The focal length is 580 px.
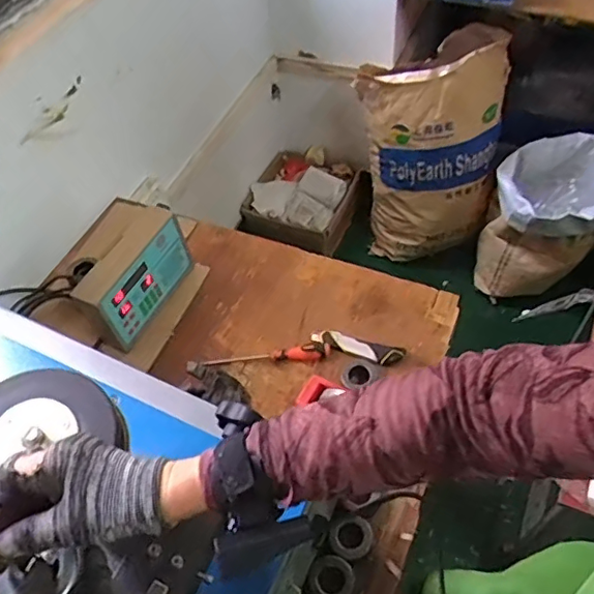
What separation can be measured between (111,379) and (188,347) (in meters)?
0.304

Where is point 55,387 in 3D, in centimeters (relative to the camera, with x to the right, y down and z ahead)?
(-21.3, 8.0, 51.2)

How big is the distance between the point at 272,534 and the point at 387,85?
1303 mm

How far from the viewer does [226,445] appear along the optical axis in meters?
0.407

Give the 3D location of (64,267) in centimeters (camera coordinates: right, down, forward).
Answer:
(-46.7, -5.9, 117.0)

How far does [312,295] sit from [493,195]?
0.895 meters

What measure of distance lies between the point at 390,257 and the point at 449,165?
0.397 m

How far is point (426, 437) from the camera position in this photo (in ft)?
1.272

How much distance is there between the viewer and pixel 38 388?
0.510 m

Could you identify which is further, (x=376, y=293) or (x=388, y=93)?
(x=388, y=93)

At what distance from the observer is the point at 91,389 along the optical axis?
1.691ft

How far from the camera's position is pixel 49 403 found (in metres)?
0.506

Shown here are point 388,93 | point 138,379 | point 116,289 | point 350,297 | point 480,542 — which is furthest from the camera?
point 388,93

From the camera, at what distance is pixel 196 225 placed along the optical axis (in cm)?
116.9

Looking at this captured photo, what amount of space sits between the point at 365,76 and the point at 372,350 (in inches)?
32.74

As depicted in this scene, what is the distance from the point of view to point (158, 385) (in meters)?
0.763

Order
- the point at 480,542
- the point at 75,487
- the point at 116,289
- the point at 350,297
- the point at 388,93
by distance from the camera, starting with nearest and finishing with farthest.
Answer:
the point at 75,487
the point at 116,289
the point at 350,297
the point at 480,542
the point at 388,93

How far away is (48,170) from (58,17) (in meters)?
0.311

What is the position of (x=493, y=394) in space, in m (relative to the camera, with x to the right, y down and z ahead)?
(0.123, 0.061, 0.365)

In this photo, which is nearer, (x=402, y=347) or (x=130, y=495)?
(x=130, y=495)

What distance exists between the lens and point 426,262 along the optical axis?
1.835 meters

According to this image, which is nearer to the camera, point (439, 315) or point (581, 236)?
point (439, 315)

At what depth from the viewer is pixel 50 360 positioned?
78.1 centimetres
